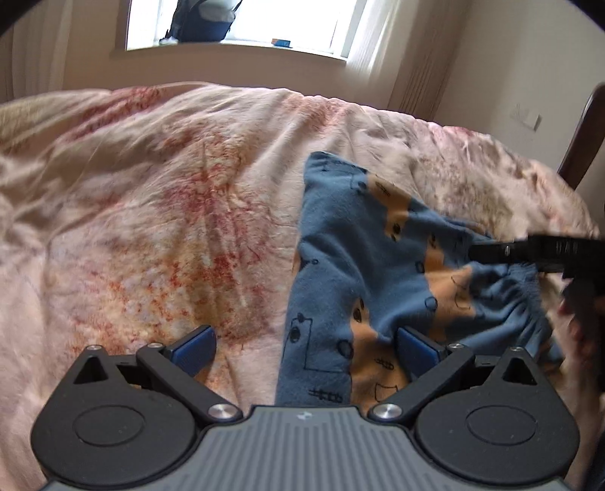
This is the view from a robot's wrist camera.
> Please give distance of the surface at (143,266) from the pink floral bedspread @ (159,211).
1. 23.5 cm
2. 50.7 cm
3. 5.1 cm
4. 10.9 cm
3
> Measure the surface at (486,178) to the surface at (109,261), straight line.
1. 22.3 cm
2. 47.9 cm
3. 221.3 cm
4. 103.0 cm
2
> How far is the surface at (327,370) from me, looking through this camera?
1. 12.3 cm
2. 19.8 cm
1
> If I'm looking through this camera, how far away is the surface at (109,261)?
1. 15.1 cm
2. 10.2 cm
1
> I want to know how far the pink floral bedspread @ (159,211) is from the camera.
1. 18.5 cm
2. 28.0 cm
3. 42.3 cm
4. 12.3 cm
1
> Quick check: how far is the surface at (96,238) from the surface at (246,386)?
1. 49.2 cm
2. 14.7 cm
3. 26.9 cm
2
> In this picture, how far from the camera is the surface at (96,238)?
1. 16.0 cm
2. 26.0 cm
1
> What's the depth of the surface at (246,386) in this frame?
1. 6.8 cm
2. 22.6 cm
3. 3.8 cm
4. 12.4 cm
4
